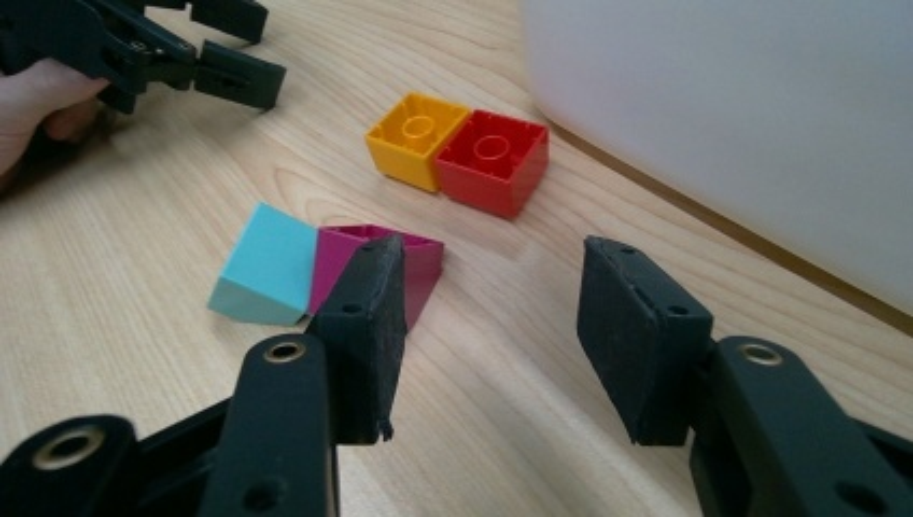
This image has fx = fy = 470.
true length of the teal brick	0.040 meters
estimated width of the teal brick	0.027 meters
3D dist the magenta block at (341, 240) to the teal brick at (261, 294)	0.032 meters
